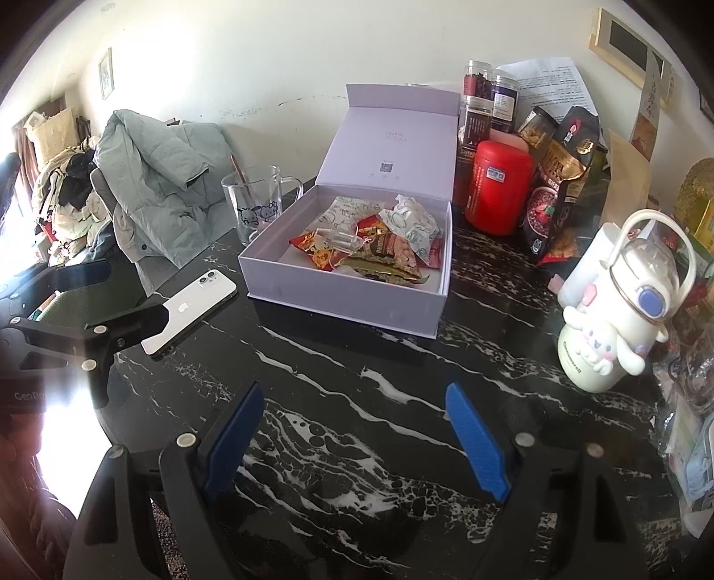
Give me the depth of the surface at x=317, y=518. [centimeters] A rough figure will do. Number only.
16
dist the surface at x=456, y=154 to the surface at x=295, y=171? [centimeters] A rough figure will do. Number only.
55
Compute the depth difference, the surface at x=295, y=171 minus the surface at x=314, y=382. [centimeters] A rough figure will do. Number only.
54
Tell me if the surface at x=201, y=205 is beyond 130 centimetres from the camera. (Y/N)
N
